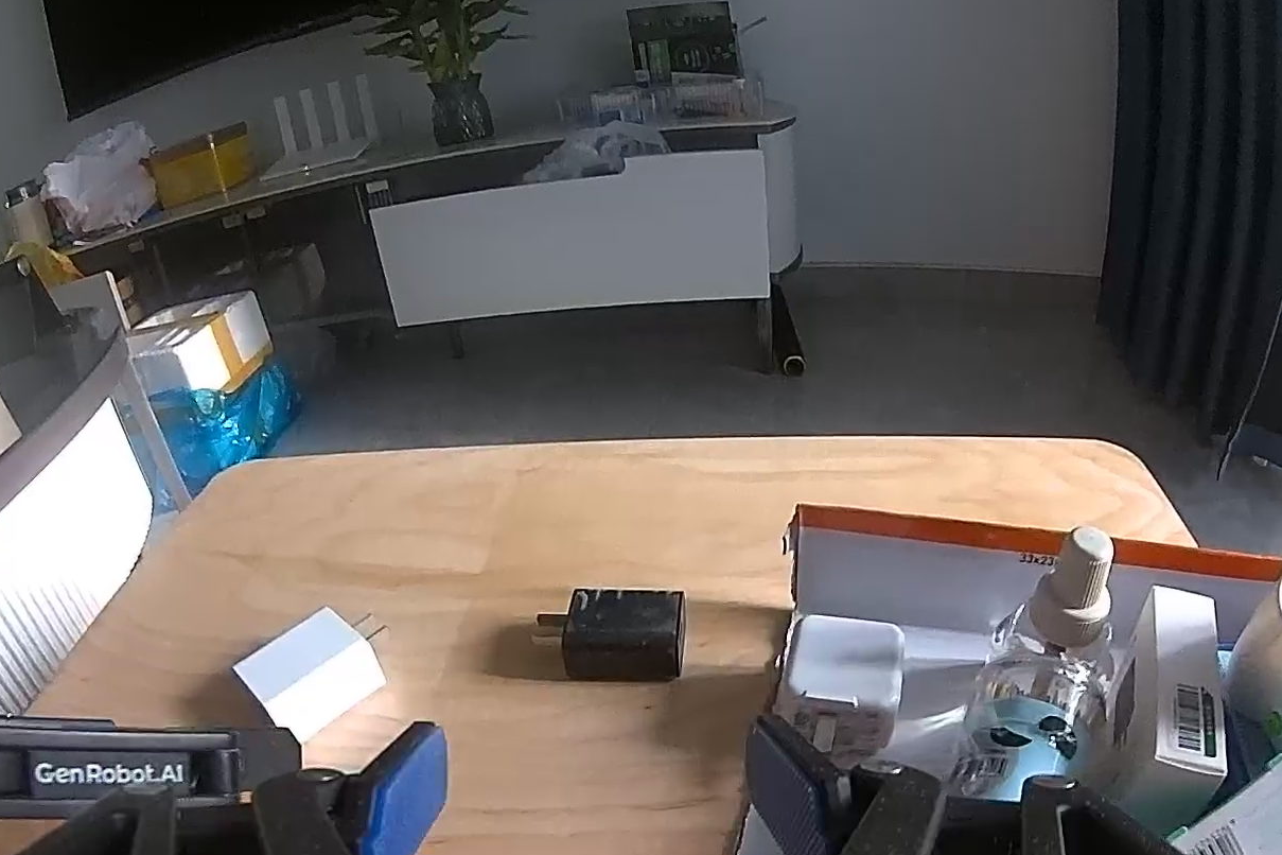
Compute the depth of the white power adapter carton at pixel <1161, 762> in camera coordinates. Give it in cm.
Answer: About 16.7 cm.
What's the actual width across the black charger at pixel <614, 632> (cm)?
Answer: I'd estimate 3.6 cm.
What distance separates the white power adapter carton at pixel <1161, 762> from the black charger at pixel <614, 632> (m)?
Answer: I'd say 0.196 m.
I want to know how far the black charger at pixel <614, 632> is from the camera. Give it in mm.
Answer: It's roughly 296 mm from the lens.
